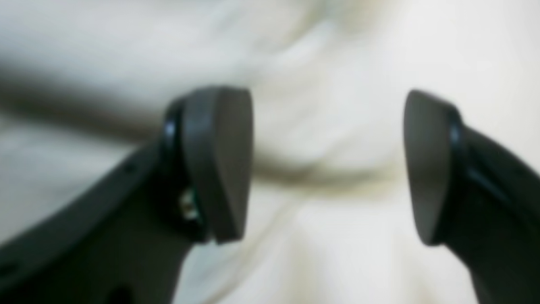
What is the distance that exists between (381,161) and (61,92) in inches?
6.57

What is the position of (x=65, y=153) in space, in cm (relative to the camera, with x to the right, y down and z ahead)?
(-9.1, 0.0, 18.4)

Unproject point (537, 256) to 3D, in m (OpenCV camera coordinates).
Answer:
(0.046, 0.018, 0.058)

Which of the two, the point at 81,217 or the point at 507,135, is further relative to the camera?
the point at 507,135

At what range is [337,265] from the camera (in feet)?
0.708

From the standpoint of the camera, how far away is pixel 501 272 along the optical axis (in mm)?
69

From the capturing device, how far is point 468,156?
77mm

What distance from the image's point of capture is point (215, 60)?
0.640 ft

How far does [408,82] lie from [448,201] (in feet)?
0.508

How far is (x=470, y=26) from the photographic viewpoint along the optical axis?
0.746 ft

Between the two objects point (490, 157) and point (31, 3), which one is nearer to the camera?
point (490, 157)

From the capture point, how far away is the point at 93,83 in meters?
0.184

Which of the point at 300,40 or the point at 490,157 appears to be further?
the point at 300,40

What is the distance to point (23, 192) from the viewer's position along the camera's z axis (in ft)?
0.594

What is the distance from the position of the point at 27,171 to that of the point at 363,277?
0.590 ft

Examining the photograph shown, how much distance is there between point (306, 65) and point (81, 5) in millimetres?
109

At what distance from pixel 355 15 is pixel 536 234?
7.03 inches

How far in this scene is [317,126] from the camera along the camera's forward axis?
0.681ft

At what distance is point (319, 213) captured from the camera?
0.211 m

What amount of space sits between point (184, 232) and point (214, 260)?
111 millimetres

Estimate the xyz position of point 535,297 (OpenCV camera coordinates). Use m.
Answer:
(0.047, 0.026, 0.060)
